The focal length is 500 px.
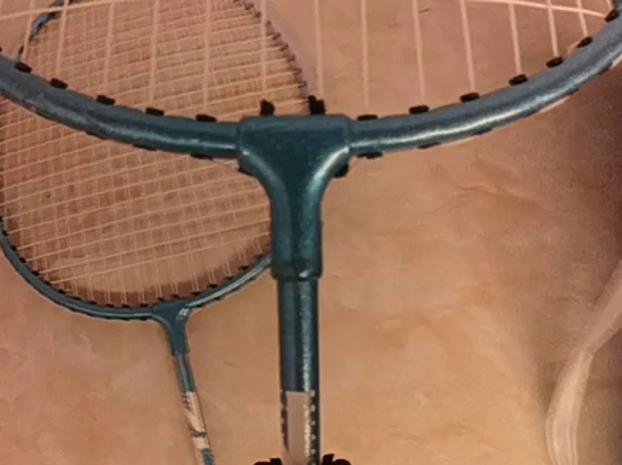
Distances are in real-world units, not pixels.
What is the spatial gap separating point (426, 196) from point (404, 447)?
13.1 cm

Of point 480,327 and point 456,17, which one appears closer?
point 480,327

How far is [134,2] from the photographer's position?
0.288 metres

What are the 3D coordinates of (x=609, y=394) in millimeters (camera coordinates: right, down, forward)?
(173, 93, 245)

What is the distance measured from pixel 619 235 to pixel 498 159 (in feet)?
0.300

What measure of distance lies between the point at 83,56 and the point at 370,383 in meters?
0.252

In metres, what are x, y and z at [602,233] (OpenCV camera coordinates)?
(0.175, 0.001, 0.267)

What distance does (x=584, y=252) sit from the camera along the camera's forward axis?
0.862 feet

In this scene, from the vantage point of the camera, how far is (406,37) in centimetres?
29.1

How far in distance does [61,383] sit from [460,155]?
24.7cm

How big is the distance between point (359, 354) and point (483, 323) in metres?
0.068

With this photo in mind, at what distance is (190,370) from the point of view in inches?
9.19

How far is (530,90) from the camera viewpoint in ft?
0.259

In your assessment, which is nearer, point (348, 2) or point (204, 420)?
point (204, 420)

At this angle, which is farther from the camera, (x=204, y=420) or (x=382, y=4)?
(x=382, y=4)

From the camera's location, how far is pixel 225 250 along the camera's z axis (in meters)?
0.250

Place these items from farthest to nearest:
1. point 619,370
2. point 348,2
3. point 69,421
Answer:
point 348,2 > point 619,370 > point 69,421

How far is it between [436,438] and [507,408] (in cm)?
4.2

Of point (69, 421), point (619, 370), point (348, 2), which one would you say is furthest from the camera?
point (348, 2)

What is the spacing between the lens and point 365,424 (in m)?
0.234

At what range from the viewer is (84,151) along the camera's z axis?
259 mm

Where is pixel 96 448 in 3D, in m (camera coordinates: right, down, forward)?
(-0.107, 0.109, 0.221)

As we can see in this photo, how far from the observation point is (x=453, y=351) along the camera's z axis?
246 mm
